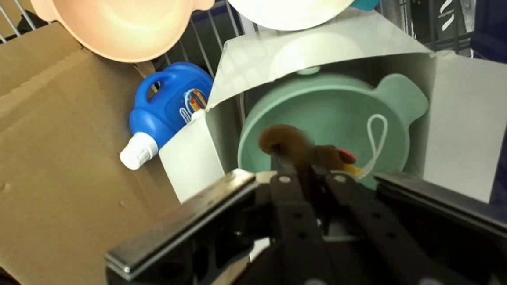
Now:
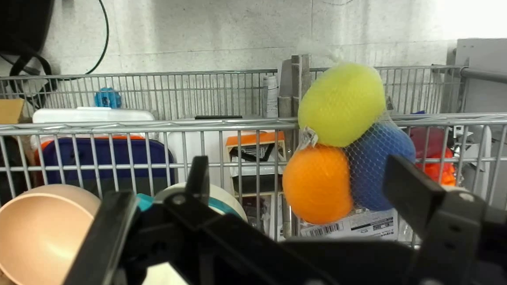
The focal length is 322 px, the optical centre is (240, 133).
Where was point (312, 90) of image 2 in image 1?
out of view
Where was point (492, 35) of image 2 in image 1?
out of view
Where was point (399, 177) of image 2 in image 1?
on the gripper
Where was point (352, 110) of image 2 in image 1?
out of view
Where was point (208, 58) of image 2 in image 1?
out of view
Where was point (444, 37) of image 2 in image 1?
out of view
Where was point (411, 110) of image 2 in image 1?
out of view
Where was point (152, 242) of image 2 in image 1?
on the gripper
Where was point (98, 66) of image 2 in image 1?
out of view
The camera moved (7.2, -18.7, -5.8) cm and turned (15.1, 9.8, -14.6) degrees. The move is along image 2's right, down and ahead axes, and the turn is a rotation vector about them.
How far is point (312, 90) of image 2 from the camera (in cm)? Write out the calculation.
In image 1: out of view, so can't triangulate
Depth by eye ≈ 29.5 cm
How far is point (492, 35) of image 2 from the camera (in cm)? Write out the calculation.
In image 1: out of view, so can't triangulate
Depth by eye ≈ 95.8 cm
